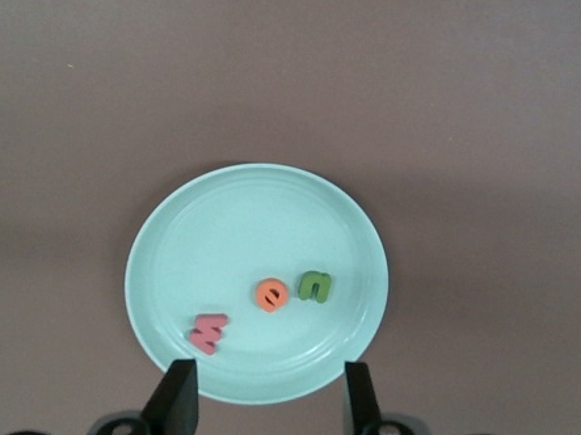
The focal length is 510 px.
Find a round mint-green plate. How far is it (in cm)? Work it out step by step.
Pixel: (245, 223)
Edge pixels: (150, 216), (365, 349)
Span in the image = sqrt((365 - 150)^2 + (349 - 216)^2) = 253 px
True span: about 19.8 cm
Distance from the camera = focal length * true span / span in the image = 510 * 19.8 / 253 = 39.9 cm
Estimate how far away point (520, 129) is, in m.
0.397
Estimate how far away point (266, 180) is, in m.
0.377
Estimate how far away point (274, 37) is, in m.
0.362
